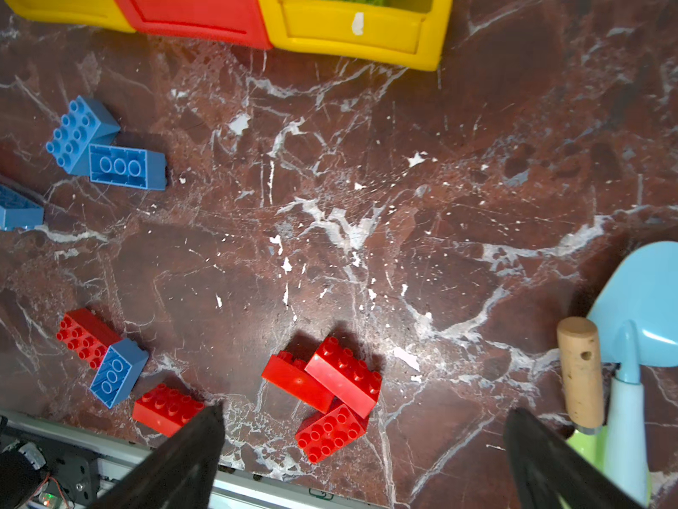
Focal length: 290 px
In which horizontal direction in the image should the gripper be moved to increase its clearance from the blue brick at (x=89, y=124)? Right
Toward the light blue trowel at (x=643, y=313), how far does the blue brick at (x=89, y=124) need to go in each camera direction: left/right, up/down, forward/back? Right 44.4 cm, then down 14.9 cm, then back 5.7 cm
